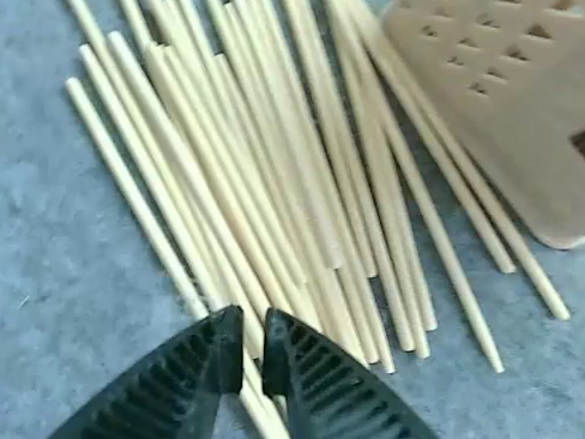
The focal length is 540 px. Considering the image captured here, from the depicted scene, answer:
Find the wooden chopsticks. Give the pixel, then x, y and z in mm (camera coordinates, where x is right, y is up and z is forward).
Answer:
(277,172), at (-7, 21, 242)

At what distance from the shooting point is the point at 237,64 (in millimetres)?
249

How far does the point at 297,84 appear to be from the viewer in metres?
0.250

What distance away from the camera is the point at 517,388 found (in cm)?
24.3

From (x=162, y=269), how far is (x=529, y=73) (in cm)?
16.3

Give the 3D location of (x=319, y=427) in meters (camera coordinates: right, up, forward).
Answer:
(0.004, -0.034, 0.089)

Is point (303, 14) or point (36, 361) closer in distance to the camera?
point (36, 361)

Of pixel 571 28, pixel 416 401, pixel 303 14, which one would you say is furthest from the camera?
pixel 303 14

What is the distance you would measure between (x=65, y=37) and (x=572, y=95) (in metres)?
0.211

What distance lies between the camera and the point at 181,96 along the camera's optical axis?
0.240 metres

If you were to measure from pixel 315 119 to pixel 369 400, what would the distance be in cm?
17.7

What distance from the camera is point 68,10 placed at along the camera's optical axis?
0.247 metres

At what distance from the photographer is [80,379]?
0.713 feet

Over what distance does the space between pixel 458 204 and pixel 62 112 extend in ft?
0.606

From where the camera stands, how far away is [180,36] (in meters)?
0.248

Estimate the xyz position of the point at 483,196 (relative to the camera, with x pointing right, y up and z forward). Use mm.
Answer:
(89, 11, 255)

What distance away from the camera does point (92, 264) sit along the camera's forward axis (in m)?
0.226

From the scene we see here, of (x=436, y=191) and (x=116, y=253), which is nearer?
(x=116, y=253)
